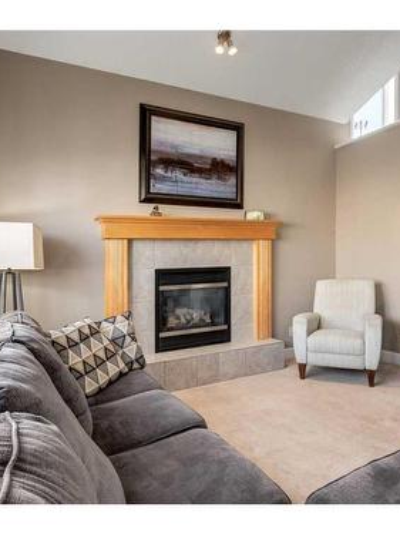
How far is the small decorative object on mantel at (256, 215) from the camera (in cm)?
392.2
